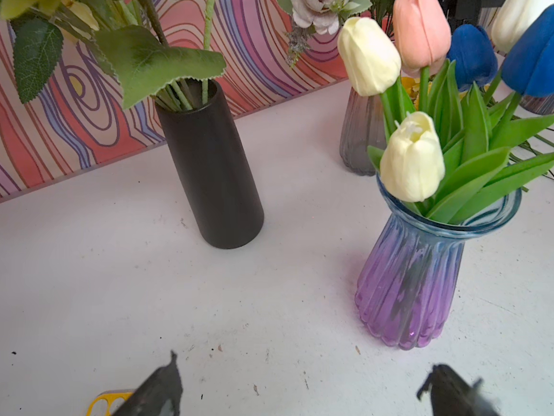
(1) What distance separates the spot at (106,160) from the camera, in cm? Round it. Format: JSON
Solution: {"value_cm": 66}
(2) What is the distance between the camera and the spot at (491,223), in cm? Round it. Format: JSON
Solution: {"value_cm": 20}
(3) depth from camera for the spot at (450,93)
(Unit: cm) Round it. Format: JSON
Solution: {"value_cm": 23}
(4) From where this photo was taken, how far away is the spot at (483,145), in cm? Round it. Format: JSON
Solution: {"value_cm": 19}
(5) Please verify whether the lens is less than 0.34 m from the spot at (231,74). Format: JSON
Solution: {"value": false}
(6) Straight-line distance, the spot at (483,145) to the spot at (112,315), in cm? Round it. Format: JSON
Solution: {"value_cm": 45}
